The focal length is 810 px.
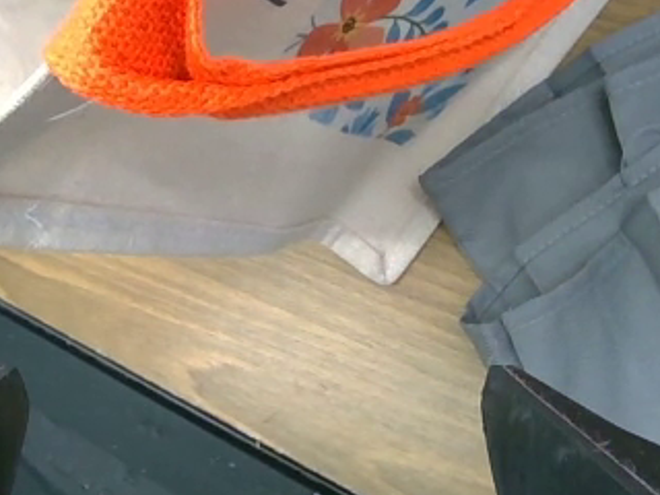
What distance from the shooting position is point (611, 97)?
0.302 meters

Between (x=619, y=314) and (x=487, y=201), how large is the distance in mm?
70

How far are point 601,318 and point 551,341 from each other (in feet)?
0.073

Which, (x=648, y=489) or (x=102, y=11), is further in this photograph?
(x=102, y=11)

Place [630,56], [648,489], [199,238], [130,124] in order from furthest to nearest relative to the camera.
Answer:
[630,56] > [199,238] > [130,124] > [648,489]

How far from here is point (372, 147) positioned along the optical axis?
0.324 meters

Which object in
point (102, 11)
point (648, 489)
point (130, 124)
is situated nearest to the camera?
point (648, 489)

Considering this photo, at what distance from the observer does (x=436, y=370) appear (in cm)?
35.7

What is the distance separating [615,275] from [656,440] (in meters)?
0.061

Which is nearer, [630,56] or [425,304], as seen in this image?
[630,56]

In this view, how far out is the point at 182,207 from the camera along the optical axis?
23.8 centimetres

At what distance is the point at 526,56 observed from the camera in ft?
1.134

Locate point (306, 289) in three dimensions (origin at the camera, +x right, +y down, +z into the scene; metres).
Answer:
(-0.012, 0.021, 0.388)

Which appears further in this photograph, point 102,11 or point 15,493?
point 15,493

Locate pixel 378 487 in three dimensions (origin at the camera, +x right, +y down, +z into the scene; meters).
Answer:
(0.022, 0.109, 0.364)

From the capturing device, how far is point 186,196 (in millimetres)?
237

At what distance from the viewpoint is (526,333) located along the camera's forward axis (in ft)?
0.957

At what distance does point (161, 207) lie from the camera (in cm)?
22.9

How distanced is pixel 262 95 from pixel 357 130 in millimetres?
137

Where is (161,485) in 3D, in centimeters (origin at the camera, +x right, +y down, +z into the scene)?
(-8.8, 12.5, 41.4)

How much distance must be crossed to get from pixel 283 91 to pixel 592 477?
95 mm

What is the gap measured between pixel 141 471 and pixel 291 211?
20.0 centimetres

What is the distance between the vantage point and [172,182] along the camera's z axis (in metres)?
0.225
